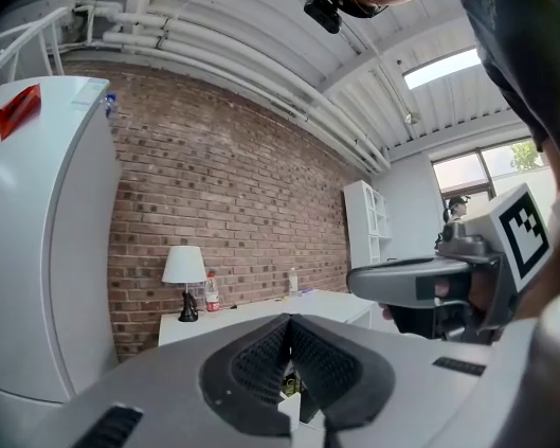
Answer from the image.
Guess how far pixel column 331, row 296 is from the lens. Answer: Approx. 1.080 metres.
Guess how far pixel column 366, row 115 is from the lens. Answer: Approx. 1.899 metres.
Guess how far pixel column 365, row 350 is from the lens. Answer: Approx. 0.051 metres.
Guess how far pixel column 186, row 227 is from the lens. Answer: Approx. 0.851 metres.
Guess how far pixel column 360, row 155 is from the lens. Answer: Approx. 2.323 metres.
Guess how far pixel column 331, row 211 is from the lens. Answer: Approx. 1.759 metres.
